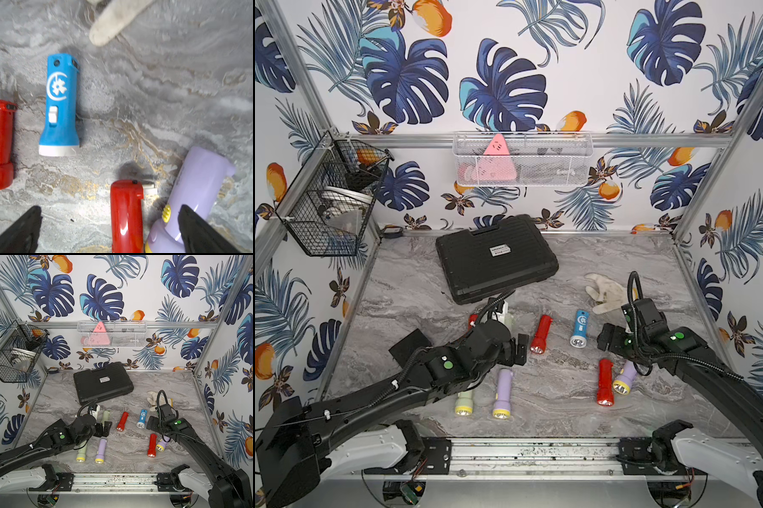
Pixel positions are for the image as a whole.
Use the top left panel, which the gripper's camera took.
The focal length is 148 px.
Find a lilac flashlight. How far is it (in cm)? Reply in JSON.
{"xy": [199, 184], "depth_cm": 14.4}
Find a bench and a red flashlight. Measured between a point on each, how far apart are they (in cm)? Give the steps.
Bench: pixel (226, 103), depth ≈ 16.4 cm
Red flashlight: pixel (126, 218), depth ≈ 16.3 cm
Gap in the image plane ≈ 16.1 cm
Depth gap = 16.4 - 16.3 = 0.1 cm
Distance = √(gap in the image plane² + depth gap²) = √(16.1² + 0.1²) = 16.1 cm
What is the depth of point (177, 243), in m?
0.148
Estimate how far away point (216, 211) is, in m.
0.170
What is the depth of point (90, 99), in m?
0.203
